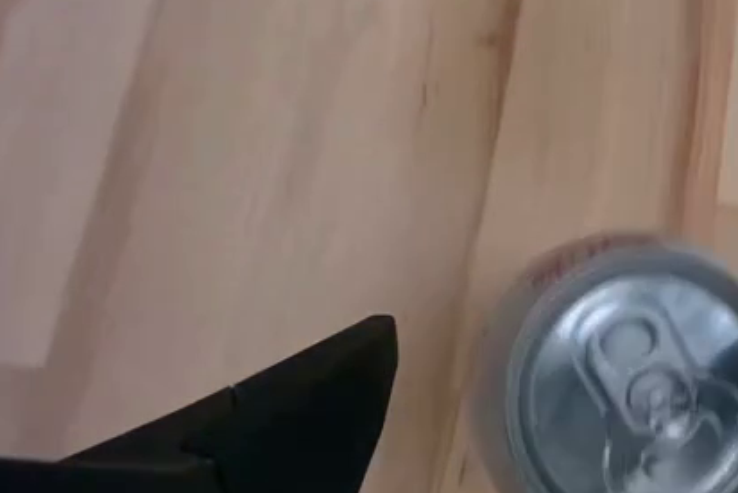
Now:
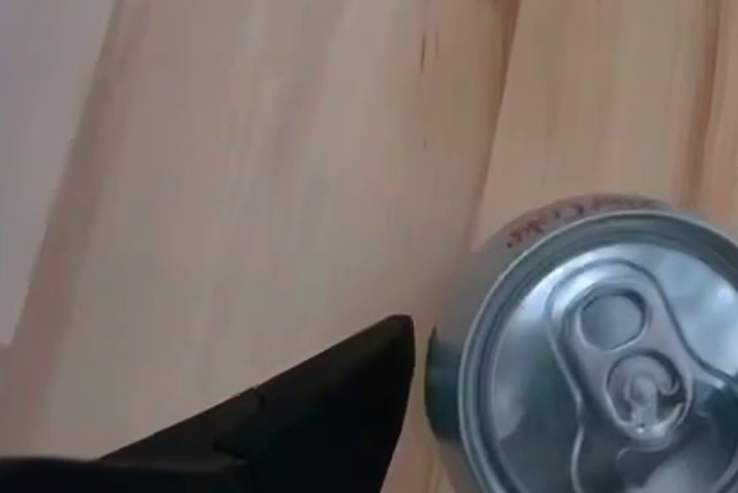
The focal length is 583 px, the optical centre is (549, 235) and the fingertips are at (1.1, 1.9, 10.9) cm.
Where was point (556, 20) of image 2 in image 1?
[548, 62]
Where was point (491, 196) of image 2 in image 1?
[489, 221]
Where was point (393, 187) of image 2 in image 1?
[397, 214]
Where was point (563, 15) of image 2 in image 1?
[554, 57]
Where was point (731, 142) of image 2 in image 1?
[712, 174]
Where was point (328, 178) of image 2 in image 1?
[337, 208]
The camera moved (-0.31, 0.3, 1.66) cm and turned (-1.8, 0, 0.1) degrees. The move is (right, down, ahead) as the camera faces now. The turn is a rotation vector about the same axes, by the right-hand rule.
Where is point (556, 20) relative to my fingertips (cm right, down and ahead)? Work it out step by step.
Match in image 1: (548, 62)
Lens distortion: small
Corrected for the turn = (548, 62) rotated by (1.8, 0, -0.1) degrees = (548, 42)
Shift in y = 42 - 20 = 22 px
Pixels from centre = 42 - 235 = -193 px
Depth = (focal length · move down - pixels from centre · move ahead) / shift = (583 · 0.3 - (-193) · 1.66) / 22 = (174.9 - (-320.38)) / 22 = 495.28 / 22 = 22.5 cm
Right of the camera = (x - centre x) · depth / focal length = (556 - 549) · 22.5 / 583 = 0.3 cm
Down from the camera = (y - centre y) · depth / focal length = (20 - 235) · 22.5 / 583 = -8.3 cm
From the fingertips = (right, down, depth) - fingertips = (0.3, -8.3, 22.5) - (1.1, 1.9, 10.9) = (-0.8, -10.2, 11.6) cm
Between the fingers? no
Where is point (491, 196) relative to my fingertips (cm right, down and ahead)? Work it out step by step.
Match in image 1: (489, 221)
Lens distortion: small
Corrected for the turn = (489, 221) rotated by (1.8, 0, -0.1) degrees = (489, 203)
Shift in y = 203 - 196 = 7 px, too small to triangulate
Depth by eye ≈ 20.9 cm
Right of the camera = (x - centre x) · depth / focal length = (491 - 549) · 20.9 / 583 = -2.1 cm
Down from the camera = (y - centre y) · depth / focal length = (196 - 235) · 20.9 / 583 = -1.4 cm
From the fingertips = (right, down, depth) - fingertips = (-2.1, -1.4, 20.9) - (1.1, 1.9, 10.9) = (-3.2, -3.3, 10.0) cm
Between the fingers? no
